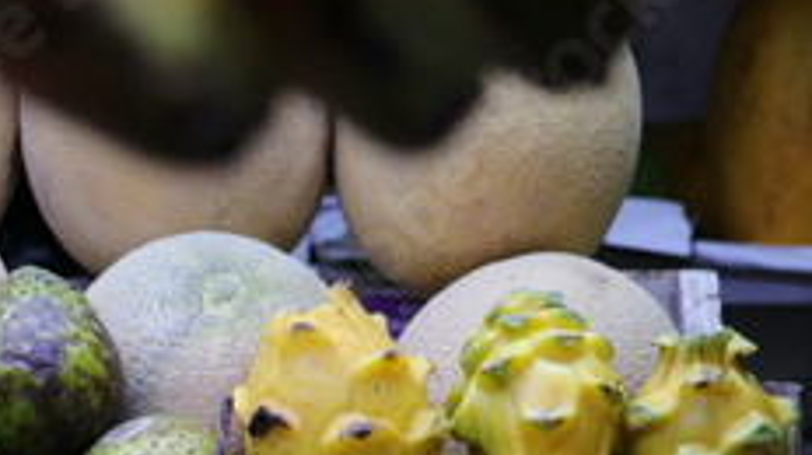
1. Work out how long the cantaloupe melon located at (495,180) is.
approx. 14 centimeters
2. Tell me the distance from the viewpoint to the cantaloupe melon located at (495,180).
approx. 141 centimeters
